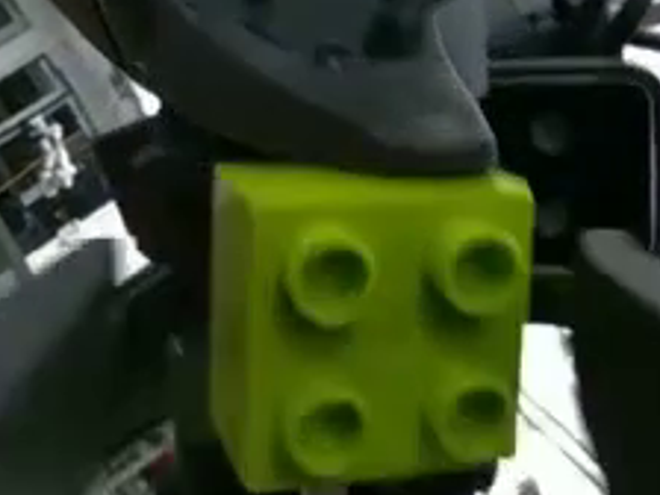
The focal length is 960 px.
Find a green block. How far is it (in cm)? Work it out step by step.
Location: (372, 275)
Opposite edges: (214, 327), (520, 333)
Span in the image = sqrt((520 - 214)**2 + (333 - 327)**2) = 306 px
Physical span ~ 3.3 cm
Distance from the camera = focal length * physical span / span in the image = 960 * 3.3 / 306 = 10.4 cm
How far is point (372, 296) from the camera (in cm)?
9.8
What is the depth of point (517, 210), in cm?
9.8
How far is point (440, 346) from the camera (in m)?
0.100
